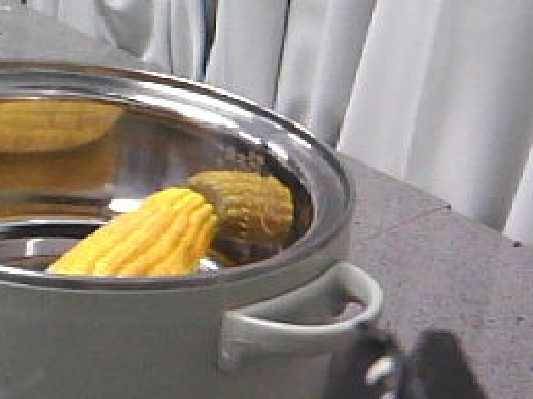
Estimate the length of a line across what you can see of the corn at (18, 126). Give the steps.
Physical size ~ 2.7 cm
Opposite edges: (18, 101), (18, 153)
Size in the image = 153 - 101 = 52 px
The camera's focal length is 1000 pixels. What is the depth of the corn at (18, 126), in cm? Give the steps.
Depth = focal length * physical size / size in the image = 1000 * 2.7 / 52 = 51.9 cm
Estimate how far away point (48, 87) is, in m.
0.536
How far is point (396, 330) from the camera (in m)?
0.628
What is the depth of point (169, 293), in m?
0.363
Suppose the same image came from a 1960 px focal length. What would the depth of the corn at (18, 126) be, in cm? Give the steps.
Depth = focal length * physical size / size in the image = 1960 * 2.7 / 52 = 101.8 cm
